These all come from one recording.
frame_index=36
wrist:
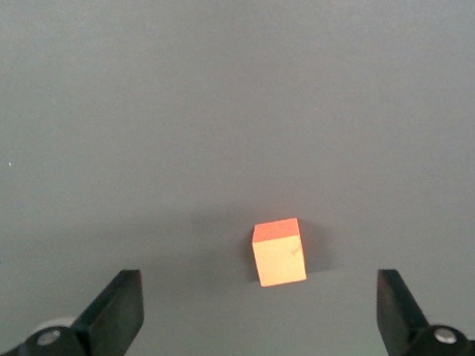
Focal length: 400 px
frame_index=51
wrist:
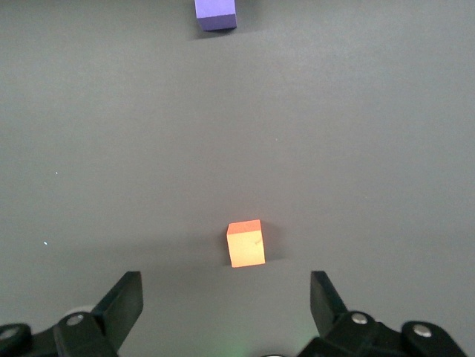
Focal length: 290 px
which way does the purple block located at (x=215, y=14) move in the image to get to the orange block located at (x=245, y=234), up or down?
down
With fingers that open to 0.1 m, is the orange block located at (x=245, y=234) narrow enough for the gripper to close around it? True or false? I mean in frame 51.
true
